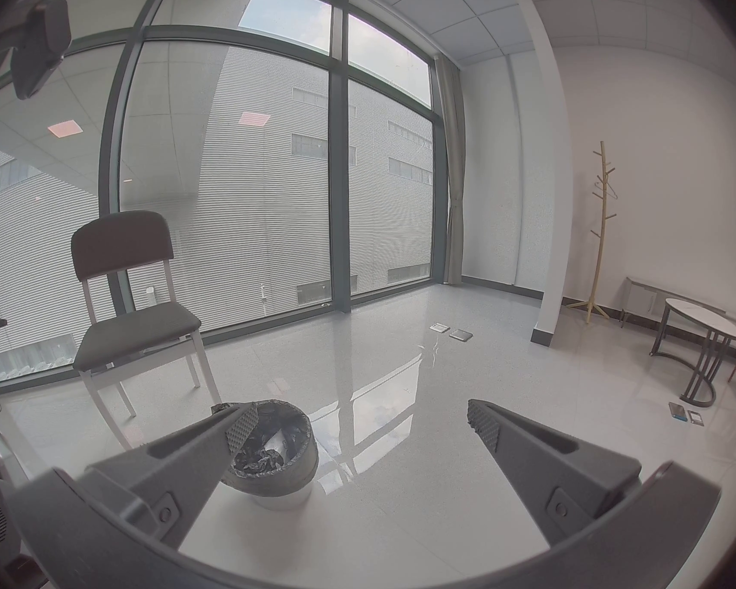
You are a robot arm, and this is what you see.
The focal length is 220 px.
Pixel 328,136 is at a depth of 1.5 meters.
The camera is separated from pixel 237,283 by 1.3 meters.
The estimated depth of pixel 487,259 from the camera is 2.5 meters.
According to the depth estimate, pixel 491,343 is 1.3 meters from the camera.
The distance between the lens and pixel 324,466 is 0.6 meters.
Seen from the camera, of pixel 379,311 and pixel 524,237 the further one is pixel 524,237.
